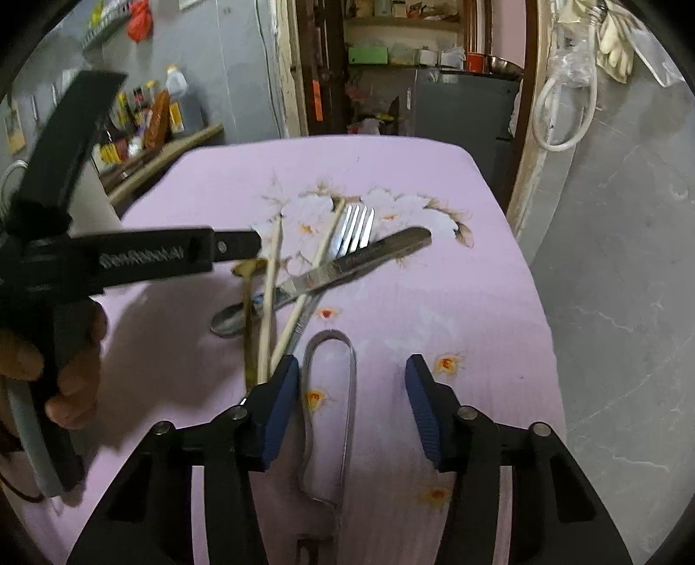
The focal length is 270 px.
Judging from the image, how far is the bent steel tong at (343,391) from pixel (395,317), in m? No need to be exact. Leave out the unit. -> 0.05
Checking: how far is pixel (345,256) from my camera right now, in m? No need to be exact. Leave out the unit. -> 0.18
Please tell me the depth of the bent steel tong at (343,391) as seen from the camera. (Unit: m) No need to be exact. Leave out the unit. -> 0.12
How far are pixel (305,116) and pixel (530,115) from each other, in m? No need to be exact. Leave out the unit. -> 0.67
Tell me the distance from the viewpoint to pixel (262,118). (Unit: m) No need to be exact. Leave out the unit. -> 0.62
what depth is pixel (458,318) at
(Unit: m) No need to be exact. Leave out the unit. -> 0.14
